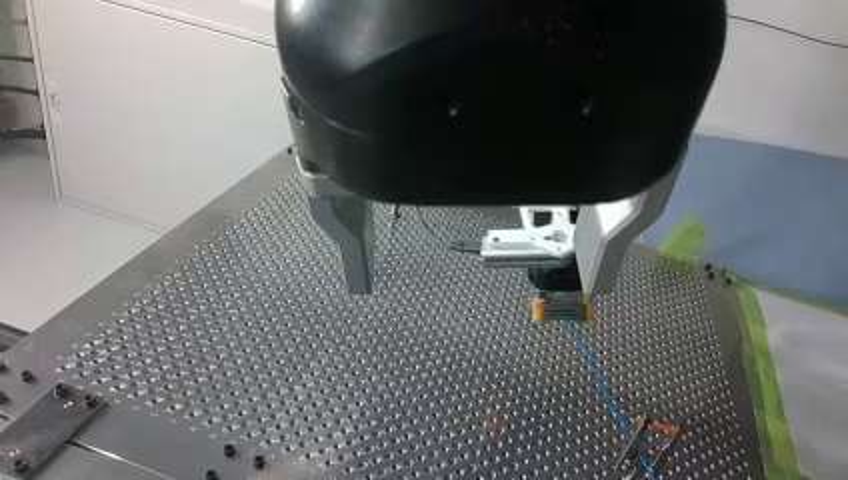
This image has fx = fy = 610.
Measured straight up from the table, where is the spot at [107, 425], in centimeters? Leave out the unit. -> 0.0
